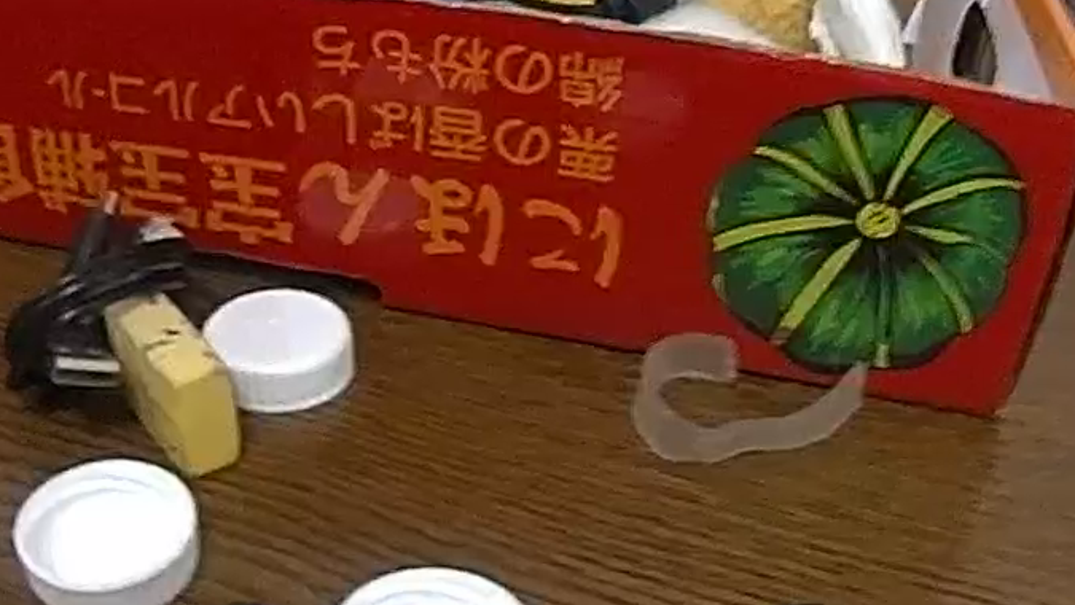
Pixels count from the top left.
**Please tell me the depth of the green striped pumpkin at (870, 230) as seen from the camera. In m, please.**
0.213 m

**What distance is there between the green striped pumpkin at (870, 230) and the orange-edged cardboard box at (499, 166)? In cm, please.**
7.1 cm

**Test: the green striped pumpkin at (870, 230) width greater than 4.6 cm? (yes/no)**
yes

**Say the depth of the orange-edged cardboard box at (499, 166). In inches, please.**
8.8 in

